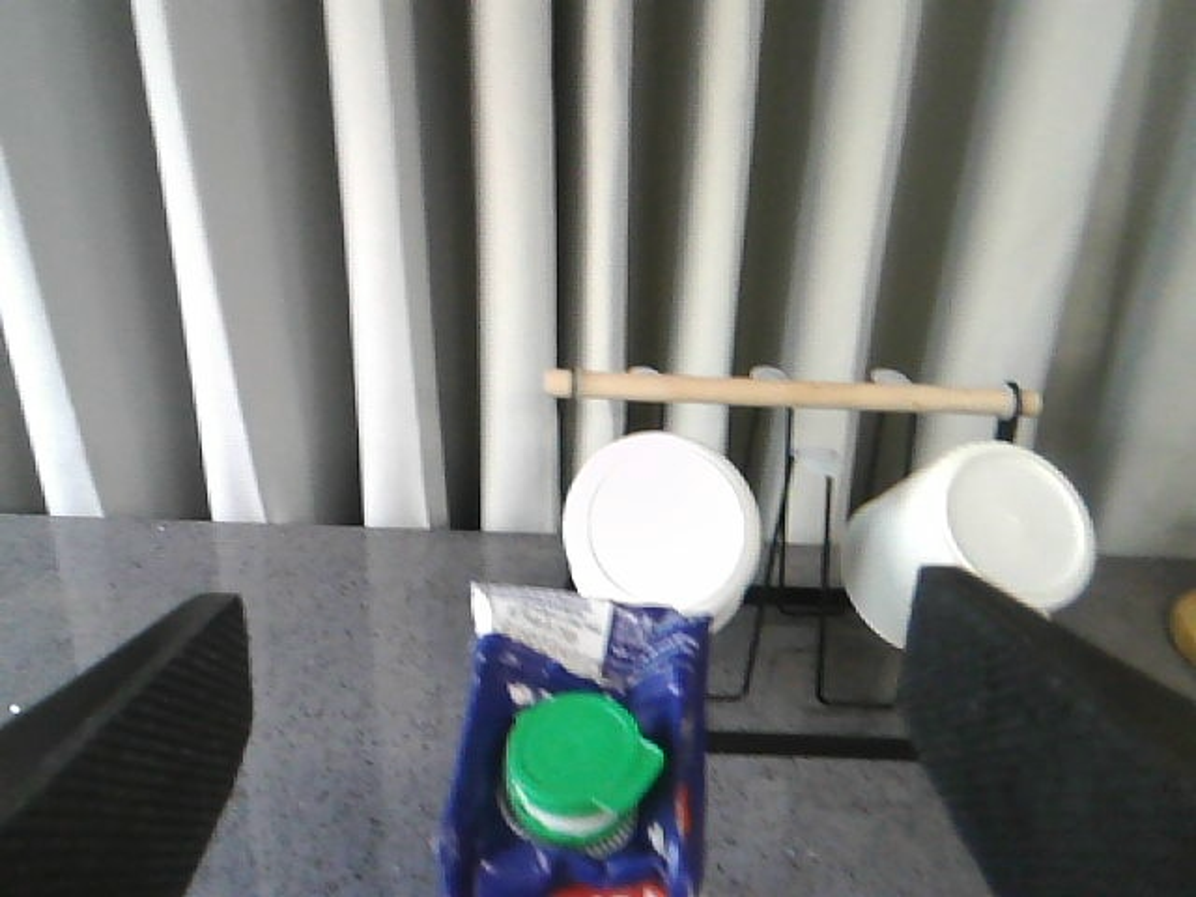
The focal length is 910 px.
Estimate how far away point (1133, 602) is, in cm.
60.8
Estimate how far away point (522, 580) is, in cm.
59.4
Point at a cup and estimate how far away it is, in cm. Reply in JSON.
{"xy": [995, 512], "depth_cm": 39.7}
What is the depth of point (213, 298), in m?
0.562
